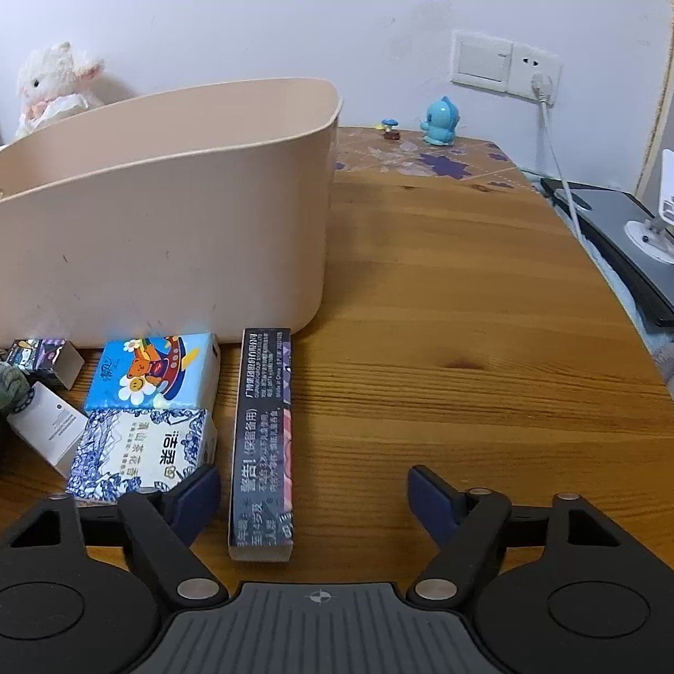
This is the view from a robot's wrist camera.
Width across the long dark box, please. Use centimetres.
2.4 cm
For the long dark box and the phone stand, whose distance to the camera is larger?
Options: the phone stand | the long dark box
the phone stand
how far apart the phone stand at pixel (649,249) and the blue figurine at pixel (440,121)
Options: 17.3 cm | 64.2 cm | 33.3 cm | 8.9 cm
33.3 cm
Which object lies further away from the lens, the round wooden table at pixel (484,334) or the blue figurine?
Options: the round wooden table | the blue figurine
the blue figurine
